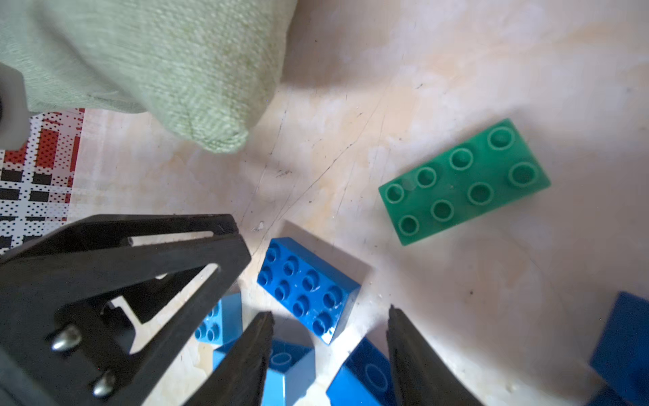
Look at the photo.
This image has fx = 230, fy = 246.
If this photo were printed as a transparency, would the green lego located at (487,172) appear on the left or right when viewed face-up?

Right

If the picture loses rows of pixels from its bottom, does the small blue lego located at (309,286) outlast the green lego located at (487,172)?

No

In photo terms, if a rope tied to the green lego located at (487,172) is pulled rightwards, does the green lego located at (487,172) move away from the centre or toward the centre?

Away from the centre

